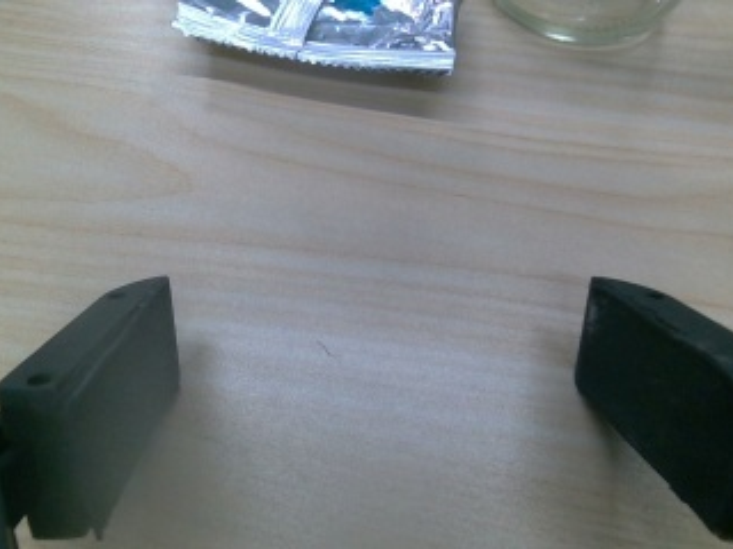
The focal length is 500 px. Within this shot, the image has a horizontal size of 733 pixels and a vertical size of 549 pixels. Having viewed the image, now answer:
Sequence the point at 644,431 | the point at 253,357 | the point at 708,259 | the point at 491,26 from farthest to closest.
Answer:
1. the point at 491,26
2. the point at 708,259
3. the point at 253,357
4. the point at 644,431

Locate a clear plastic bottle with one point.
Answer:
[589, 17]

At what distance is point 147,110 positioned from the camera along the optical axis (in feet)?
0.44

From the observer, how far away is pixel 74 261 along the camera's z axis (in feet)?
0.36

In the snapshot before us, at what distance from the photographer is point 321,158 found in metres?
0.13

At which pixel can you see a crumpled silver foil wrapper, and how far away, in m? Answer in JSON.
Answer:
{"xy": [317, 26], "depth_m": 0.140}

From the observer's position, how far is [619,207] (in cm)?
13.0

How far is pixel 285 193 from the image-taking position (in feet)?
0.41

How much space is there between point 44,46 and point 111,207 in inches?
2.71

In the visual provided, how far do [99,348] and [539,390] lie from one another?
84 mm

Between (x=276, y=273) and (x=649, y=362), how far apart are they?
74 mm

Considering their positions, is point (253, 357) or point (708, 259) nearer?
point (253, 357)

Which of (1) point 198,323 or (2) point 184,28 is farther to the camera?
(2) point 184,28

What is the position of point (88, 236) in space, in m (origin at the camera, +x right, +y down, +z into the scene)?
(-0.067, -0.009, 0.115)

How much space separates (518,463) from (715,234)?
79 mm

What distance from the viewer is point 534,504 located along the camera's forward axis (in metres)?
0.10

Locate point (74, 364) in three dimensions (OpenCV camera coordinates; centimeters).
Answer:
(-3.7, 1.2, 6.1)

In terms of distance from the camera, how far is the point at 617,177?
0.440 ft

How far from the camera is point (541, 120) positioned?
142 mm
